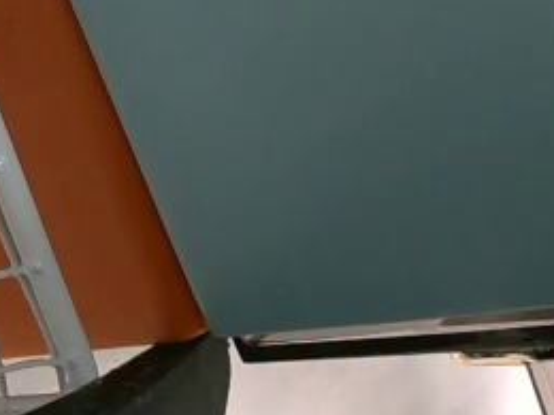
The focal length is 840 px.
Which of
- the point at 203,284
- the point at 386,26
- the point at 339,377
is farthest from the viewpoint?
the point at 339,377

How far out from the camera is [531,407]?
37.9cm

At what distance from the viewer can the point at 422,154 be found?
0.090 meters

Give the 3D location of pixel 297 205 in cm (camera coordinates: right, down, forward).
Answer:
(0.3, 0.0, 10.4)

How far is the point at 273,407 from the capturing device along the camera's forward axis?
0.251 m

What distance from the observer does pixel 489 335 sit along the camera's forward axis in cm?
10.5

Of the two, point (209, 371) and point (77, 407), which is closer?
point (77, 407)

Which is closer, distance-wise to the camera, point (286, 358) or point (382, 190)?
point (382, 190)

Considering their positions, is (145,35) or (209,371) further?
(209,371)

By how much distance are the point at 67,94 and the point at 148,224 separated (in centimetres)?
2.0

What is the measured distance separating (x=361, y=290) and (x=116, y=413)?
3.3cm

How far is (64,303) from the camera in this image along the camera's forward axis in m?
0.118

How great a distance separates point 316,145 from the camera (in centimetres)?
9.9

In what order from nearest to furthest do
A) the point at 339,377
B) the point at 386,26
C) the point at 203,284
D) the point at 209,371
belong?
the point at 386,26 → the point at 203,284 → the point at 209,371 → the point at 339,377

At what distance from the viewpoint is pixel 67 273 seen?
12.9cm

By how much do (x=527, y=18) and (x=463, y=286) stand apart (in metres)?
0.032

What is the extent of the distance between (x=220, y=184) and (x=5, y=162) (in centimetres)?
2.8

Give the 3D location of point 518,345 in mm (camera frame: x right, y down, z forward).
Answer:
(32, 18, 105)

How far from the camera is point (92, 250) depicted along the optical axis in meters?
0.126

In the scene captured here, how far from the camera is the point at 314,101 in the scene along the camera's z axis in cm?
9.6

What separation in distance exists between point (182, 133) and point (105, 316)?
1.38 inches

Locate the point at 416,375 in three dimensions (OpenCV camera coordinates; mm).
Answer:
(53, 64, 310)
